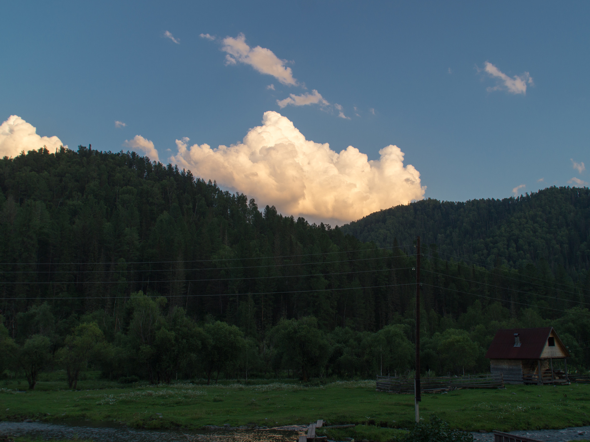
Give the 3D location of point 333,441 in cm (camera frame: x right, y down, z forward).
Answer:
(243, 1401, 2438)

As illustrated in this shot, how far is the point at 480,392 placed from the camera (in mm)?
43765

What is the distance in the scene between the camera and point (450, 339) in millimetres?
66212

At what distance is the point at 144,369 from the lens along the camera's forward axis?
70.3 meters

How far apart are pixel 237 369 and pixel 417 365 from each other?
5664 cm

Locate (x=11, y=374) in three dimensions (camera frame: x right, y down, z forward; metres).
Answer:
(-52.61, 28.65, 73.86)

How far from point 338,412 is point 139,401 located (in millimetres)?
22102

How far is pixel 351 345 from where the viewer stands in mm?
76856

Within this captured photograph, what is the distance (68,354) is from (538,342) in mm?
67499

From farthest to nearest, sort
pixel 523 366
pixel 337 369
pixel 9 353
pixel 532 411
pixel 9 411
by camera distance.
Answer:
1. pixel 337 369
2. pixel 9 353
3. pixel 523 366
4. pixel 9 411
5. pixel 532 411

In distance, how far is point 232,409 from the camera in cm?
3598

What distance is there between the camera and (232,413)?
113 ft

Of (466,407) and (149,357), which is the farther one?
(149,357)

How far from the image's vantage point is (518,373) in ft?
171

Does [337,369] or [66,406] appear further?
[337,369]

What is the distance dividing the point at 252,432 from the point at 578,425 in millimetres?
24322

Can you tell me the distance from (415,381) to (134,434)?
67.3ft

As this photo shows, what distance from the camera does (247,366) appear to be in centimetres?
7459

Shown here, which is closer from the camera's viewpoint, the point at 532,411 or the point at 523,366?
the point at 532,411

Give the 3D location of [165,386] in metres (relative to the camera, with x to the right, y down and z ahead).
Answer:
(-19.33, 24.88, 58.71)

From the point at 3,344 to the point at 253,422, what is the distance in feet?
181

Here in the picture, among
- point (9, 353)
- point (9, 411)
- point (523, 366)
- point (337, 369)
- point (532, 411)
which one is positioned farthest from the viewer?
point (337, 369)

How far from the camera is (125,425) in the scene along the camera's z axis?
31683mm
